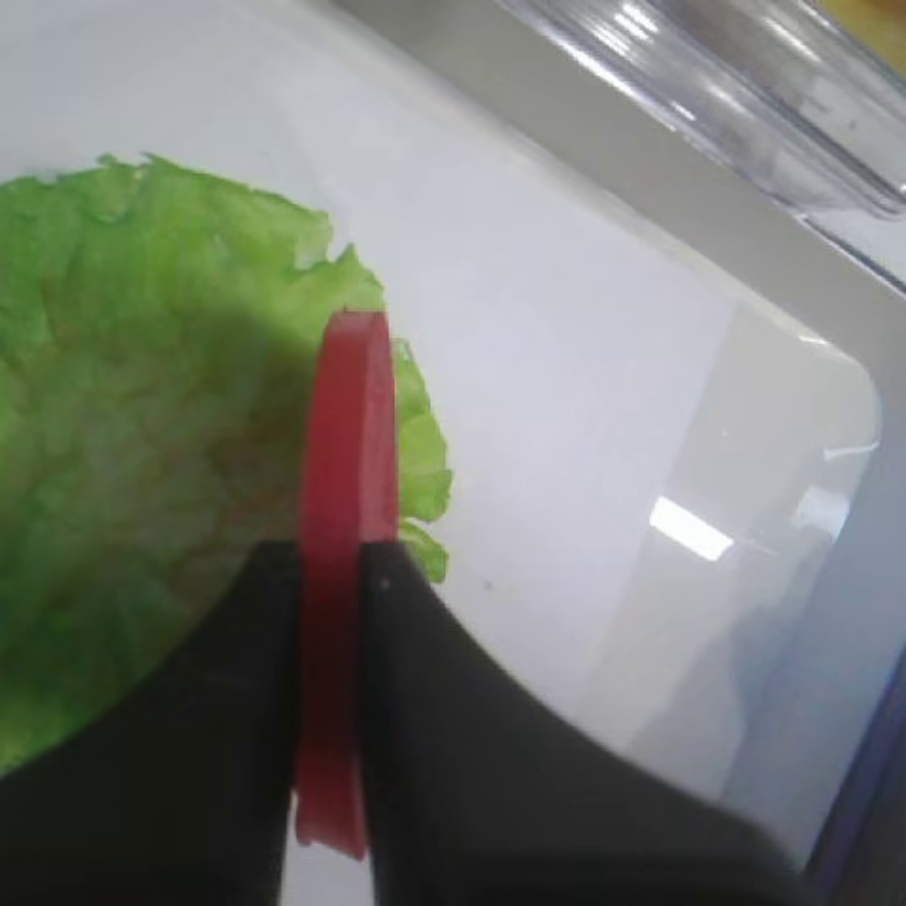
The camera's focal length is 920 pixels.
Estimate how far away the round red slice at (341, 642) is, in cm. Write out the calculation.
Physical span ≈ 7.3 cm
Edge pixels: (330, 846), (360, 311)
Apparent span = √((360 - 330)² + (846 - 311)²) = 536 px
Depth = focal length × physical span / apparent span = 920 × 7.3 / 536 = 12.5 cm
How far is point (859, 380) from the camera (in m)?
0.25
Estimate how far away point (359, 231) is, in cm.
20.8
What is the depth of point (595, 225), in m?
0.23
